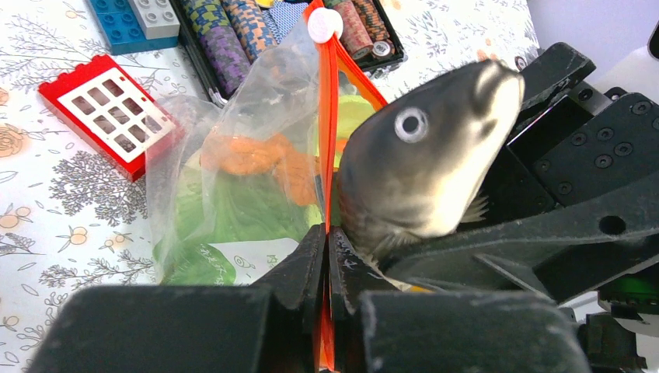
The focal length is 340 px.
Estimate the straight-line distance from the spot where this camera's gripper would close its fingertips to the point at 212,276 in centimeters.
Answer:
16.9

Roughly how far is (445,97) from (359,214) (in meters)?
0.052

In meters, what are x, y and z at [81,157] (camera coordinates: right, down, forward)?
(-0.223, -0.029, 0.295)

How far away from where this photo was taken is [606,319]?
17.33 inches

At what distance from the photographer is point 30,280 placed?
0.852 ft

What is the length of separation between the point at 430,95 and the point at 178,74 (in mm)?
339

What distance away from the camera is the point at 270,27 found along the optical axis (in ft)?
1.301

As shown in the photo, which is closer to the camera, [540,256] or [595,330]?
[540,256]

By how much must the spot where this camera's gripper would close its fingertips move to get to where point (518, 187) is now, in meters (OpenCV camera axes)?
(0.095, -0.020, 0.015)

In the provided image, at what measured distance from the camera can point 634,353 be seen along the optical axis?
399 millimetres

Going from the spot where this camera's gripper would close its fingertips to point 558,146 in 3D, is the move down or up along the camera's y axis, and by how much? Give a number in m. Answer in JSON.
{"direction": "up", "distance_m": 0.039}

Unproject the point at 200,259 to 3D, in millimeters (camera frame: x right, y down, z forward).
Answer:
(-109, 59, 280)

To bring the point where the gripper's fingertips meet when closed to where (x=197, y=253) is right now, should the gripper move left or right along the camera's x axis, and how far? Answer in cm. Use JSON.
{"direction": "left", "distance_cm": 11.0}

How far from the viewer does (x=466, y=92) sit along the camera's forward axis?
0.089 metres

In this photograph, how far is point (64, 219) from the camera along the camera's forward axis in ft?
0.914

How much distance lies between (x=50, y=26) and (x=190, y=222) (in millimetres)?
231

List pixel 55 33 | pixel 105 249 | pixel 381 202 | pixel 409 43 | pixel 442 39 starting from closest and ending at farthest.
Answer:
1. pixel 381 202
2. pixel 105 249
3. pixel 55 33
4. pixel 409 43
5. pixel 442 39

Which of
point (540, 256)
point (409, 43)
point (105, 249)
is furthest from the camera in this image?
point (409, 43)

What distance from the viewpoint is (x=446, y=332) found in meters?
0.031

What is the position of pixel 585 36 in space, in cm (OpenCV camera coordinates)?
(58.4, -35.2, 75.8)

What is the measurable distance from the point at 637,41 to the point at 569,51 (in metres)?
0.780

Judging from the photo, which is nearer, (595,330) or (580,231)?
(580,231)

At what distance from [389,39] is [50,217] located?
18.05 inches

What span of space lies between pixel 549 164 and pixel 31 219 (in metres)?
0.366

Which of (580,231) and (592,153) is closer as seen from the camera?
(580,231)

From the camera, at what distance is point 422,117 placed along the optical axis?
98 mm

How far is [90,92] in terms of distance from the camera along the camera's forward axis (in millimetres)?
284
